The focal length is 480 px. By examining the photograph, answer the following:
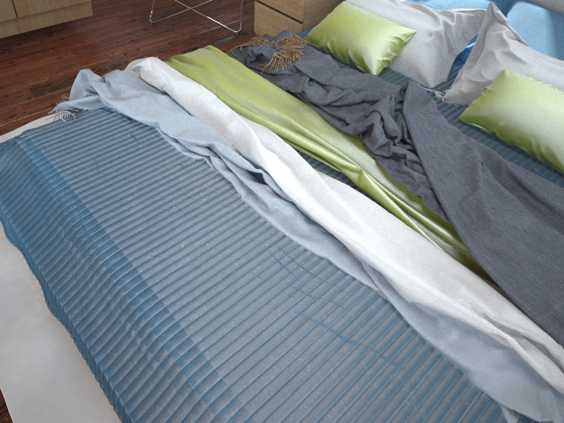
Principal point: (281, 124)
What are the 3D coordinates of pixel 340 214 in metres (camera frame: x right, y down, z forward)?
(0.18, 0.28, 1.49)

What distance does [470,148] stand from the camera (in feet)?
5.29

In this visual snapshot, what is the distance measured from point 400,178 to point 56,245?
3.57ft

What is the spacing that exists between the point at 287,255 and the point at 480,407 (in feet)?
1.95

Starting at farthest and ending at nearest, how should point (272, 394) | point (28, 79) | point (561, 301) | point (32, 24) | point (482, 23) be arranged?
point (32, 24) > point (28, 79) > point (482, 23) > point (561, 301) > point (272, 394)

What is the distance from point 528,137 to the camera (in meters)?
1.79

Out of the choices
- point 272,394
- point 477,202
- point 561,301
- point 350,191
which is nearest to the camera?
point 272,394

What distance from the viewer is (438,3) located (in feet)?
8.12

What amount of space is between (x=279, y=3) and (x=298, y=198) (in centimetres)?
171

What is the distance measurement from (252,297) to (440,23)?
1.57 meters

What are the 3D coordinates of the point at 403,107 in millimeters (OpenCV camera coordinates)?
(436, -60, 1726)

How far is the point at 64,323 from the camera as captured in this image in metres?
1.42

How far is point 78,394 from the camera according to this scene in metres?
1.34

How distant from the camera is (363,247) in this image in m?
1.31

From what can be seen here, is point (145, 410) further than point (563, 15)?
No

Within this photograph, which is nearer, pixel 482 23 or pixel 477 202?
pixel 477 202

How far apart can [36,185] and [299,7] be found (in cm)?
173

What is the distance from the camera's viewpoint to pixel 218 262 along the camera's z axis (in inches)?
53.9

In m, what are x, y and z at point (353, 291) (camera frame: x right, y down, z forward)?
(0.20, 0.46, 1.32)

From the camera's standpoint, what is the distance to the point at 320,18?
2905 mm

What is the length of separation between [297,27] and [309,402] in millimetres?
2133

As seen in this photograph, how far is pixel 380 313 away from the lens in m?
1.27

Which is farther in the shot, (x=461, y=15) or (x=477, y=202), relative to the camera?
(x=461, y=15)
